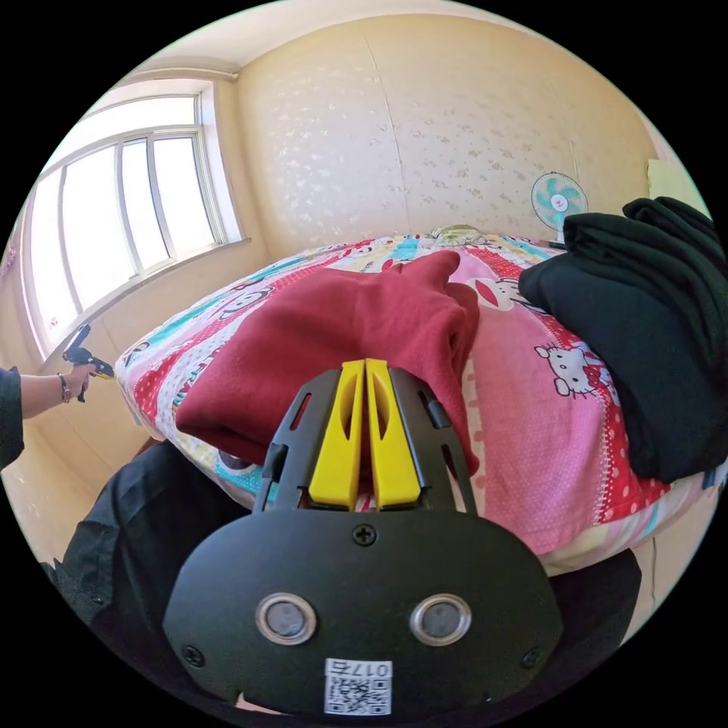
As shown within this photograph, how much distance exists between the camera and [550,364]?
15.1 centimetres

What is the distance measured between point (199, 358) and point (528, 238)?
5.675ft

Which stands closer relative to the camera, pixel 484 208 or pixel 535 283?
pixel 535 283

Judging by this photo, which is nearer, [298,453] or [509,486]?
[298,453]

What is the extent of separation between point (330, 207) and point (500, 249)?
124.1 centimetres

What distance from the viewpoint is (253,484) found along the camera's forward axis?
138 mm

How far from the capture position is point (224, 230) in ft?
4.301

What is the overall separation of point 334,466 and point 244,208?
6.822 ft

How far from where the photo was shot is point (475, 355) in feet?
0.613

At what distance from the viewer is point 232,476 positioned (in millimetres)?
145

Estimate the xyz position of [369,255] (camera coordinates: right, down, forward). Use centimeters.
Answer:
(2.1, -46.2, 77.9)

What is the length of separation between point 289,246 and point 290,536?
78.59 inches

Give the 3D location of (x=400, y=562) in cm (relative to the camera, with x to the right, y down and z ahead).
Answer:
(0.9, 4.5, 3.8)

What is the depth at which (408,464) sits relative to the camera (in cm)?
6.8

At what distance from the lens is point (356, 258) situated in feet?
2.530

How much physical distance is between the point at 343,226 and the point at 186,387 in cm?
158.8

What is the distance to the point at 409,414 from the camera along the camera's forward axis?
0.085 meters

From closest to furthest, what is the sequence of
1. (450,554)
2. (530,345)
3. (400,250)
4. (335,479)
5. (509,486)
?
(450,554) → (335,479) → (509,486) → (530,345) → (400,250)

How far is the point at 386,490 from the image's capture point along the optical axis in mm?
61

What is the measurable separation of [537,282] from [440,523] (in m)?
0.328

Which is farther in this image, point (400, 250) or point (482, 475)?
point (400, 250)

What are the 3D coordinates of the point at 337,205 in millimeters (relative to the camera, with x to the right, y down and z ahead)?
(-199, -1207, 1264)

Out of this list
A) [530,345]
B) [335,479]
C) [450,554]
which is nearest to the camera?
[450,554]
